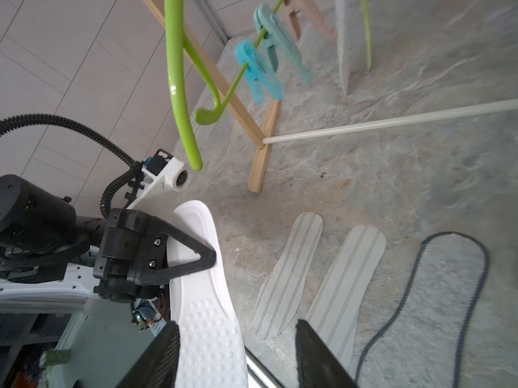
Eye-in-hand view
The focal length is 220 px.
- the grey felt insole at [437, 302] distance from lens (meters): 0.264
- the grey felt insole at [437, 302] left/right from fingers (meters; positive means right): 0.248
- the grey-striped insole at [288, 268] depth (meters): 0.384
- the grey-striped insole at [288, 268] left or right of hand: right
